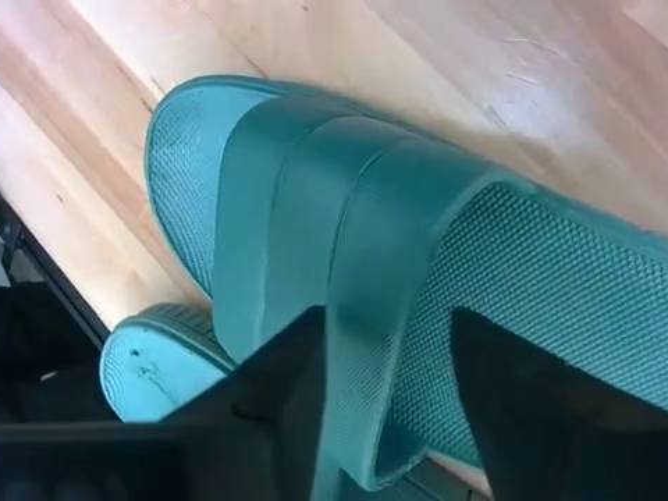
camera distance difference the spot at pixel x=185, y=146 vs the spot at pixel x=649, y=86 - 64 millimetres
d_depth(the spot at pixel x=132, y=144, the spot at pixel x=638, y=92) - 108 millimetres
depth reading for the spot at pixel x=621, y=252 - 105 millimetres
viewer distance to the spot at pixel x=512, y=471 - 76 millimetres
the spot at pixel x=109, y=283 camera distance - 260 millimetres
